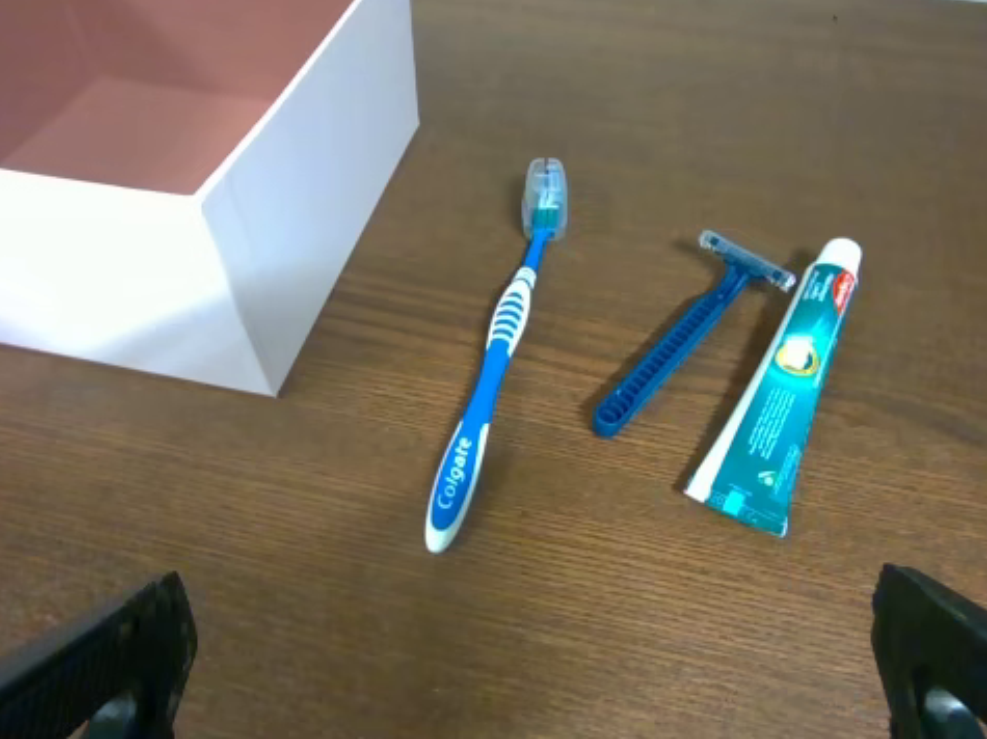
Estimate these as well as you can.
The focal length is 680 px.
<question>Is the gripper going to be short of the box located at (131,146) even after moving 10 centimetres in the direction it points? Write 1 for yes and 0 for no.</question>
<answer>1</answer>
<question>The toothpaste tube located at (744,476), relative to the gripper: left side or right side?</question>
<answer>right</answer>
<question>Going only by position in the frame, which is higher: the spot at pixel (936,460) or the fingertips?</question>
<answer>the spot at pixel (936,460)</answer>
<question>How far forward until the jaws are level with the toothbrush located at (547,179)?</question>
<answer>about 0.243 metres</answer>
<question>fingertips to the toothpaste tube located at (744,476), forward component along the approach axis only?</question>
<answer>about 0.123 metres</answer>
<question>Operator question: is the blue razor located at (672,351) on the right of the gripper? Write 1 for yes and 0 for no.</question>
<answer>1</answer>
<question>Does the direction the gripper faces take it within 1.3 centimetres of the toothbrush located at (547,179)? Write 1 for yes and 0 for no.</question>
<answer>0</answer>
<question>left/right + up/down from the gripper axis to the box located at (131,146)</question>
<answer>left 0.202 metres, up 0.029 metres</answer>
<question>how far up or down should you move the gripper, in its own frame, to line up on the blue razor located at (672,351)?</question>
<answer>down 0.037 metres</answer>
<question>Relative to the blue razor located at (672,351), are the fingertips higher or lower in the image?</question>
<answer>lower</answer>
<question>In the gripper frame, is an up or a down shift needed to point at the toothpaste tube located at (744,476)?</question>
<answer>down</answer>
